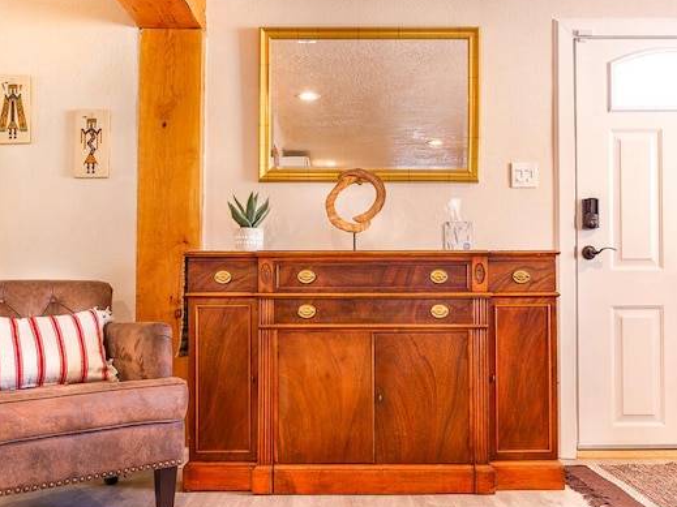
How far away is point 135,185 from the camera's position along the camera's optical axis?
9.28 ft

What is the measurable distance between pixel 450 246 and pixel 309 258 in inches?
26.0

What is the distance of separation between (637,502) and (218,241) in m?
2.05

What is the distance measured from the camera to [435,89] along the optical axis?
9.44ft

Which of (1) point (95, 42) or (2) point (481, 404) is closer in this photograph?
(2) point (481, 404)

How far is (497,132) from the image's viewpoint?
2.89 meters

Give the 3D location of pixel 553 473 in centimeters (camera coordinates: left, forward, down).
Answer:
(-85, 236, 87)

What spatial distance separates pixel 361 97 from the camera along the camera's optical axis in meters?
2.87

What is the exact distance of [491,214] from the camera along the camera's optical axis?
2.87 meters

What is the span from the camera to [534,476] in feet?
7.75

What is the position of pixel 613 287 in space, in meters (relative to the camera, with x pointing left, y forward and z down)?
(-1.32, 2.87, 0.16)

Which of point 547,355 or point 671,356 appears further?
point 671,356

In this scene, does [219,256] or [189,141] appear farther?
[189,141]

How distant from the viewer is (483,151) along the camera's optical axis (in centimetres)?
288

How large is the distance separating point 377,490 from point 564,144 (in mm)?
1806

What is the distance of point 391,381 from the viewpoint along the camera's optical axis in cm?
232

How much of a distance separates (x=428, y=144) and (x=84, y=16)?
176 cm

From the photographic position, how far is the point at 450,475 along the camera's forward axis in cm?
230

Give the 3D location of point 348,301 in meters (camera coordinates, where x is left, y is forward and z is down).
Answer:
(-0.04, 2.34, 0.19)

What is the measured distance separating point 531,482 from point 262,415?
3.58ft

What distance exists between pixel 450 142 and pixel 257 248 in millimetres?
1062
